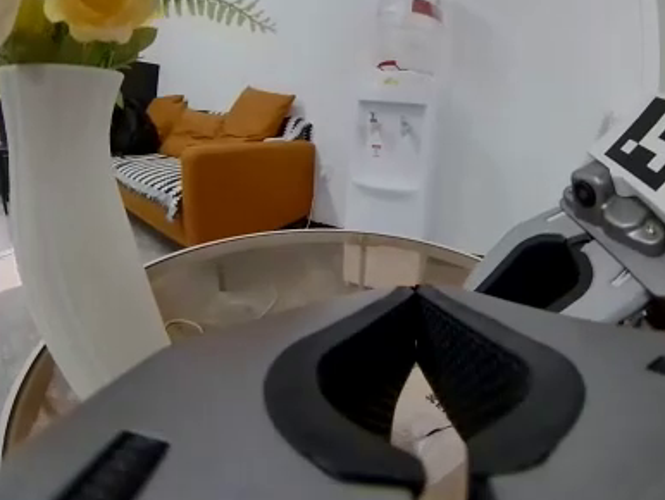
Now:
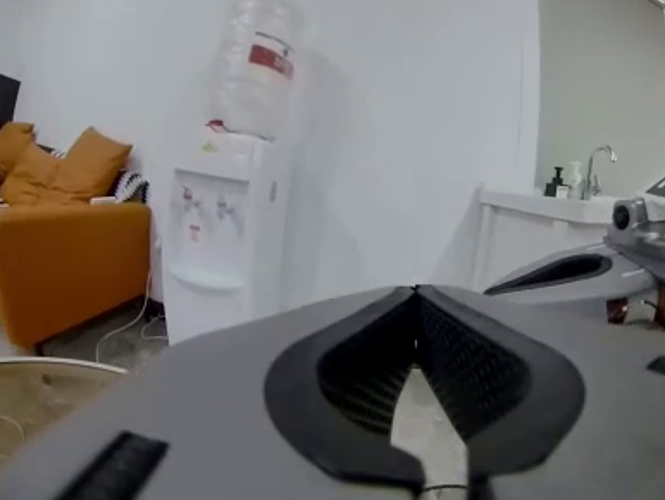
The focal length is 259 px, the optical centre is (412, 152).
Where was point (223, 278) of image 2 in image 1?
[402, 185]
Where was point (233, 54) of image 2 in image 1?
[396, 7]
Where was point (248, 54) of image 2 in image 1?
[411, 5]
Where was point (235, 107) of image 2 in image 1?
[402, 50]
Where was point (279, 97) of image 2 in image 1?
[436, 40]
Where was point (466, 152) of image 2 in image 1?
[595, 84]
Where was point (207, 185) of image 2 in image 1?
[389, 110]
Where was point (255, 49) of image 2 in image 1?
[416, 1]
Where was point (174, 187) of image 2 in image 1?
[360, 114]
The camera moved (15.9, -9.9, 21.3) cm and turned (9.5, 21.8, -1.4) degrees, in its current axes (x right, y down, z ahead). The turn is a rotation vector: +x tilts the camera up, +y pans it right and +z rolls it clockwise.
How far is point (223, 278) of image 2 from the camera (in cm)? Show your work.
Match in image 1: (402, 185)
Lens distortion: too large to triangulate
Depth by eye ≈ 59.9 cm
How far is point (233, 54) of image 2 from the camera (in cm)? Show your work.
Match in image 1: (396, 7)
Lens distortion: too large to triangulate
Depth by eye ≈ 69.1 cm
